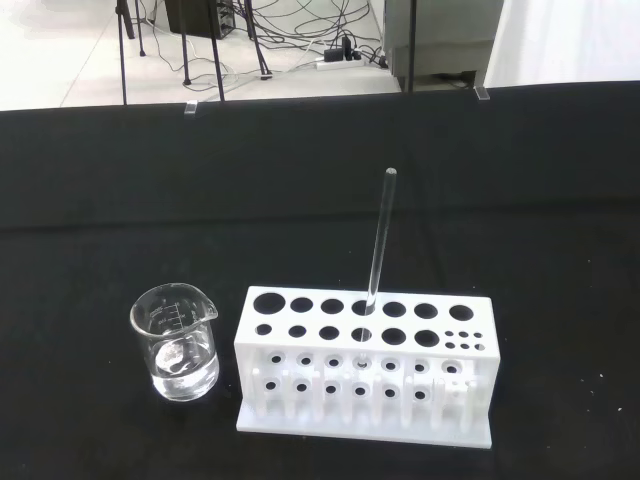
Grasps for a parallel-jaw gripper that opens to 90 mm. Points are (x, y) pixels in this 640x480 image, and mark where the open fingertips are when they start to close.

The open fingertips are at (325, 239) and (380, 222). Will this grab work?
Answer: No

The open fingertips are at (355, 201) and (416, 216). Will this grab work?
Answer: Yes

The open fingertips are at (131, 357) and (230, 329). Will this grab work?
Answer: Yes

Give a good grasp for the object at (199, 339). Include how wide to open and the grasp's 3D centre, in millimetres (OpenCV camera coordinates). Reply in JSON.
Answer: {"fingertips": [[128, 344], [225, 315]], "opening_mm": 90, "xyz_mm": [-134, 82, 569]}

